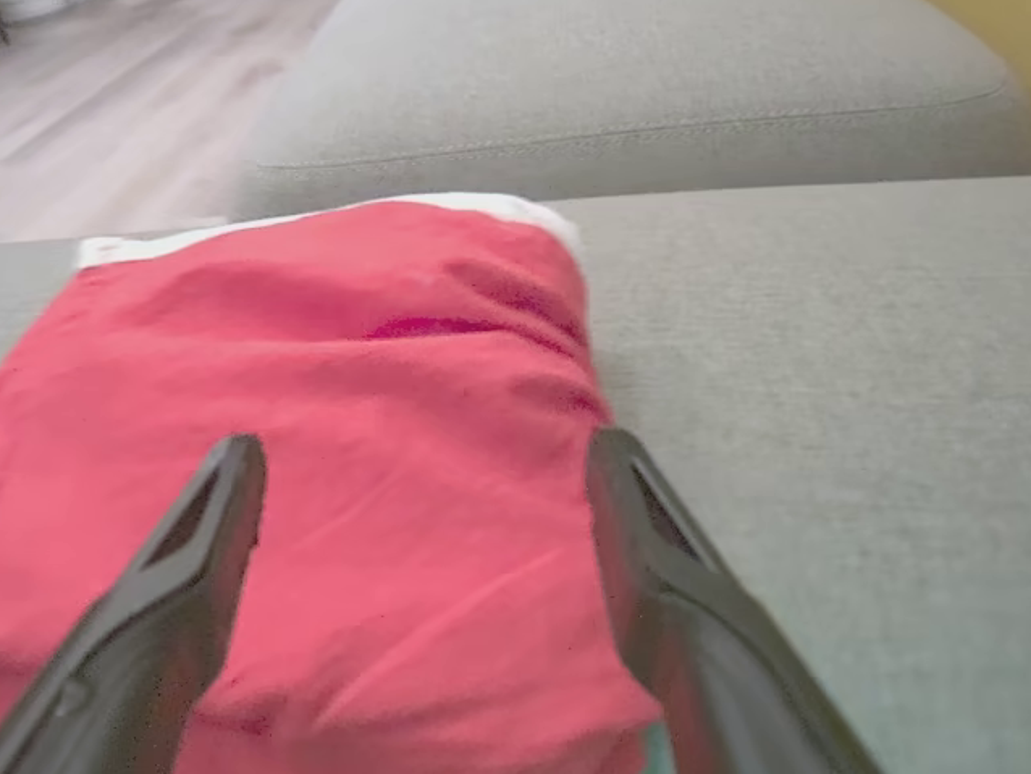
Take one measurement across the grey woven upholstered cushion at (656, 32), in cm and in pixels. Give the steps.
True size ≈ 49.9 cm
Opposite edges: (307, 52), (946, 17)
Apparent size = √((946 − 307)² + (52 − 17)²) = 640 px
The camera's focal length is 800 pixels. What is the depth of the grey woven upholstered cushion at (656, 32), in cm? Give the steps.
Distance = focal length × true size / apparent size = 800 × 49.9 / 640 = 62.4 cm
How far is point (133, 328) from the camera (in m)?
0.208
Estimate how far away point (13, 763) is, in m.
0.063
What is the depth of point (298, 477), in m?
0.168
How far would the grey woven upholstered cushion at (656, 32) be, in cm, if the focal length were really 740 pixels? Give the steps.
Distance = focal length × true size / apparent size = 740 × 49.9 / 640 = 57.7 cm
